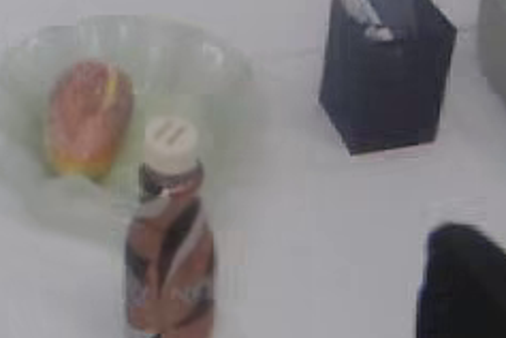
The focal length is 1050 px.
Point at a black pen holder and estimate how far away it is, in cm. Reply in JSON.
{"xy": [381, 86], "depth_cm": 78.8}
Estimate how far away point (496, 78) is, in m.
0.88
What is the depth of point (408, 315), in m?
0.69
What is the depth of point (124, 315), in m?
0.69
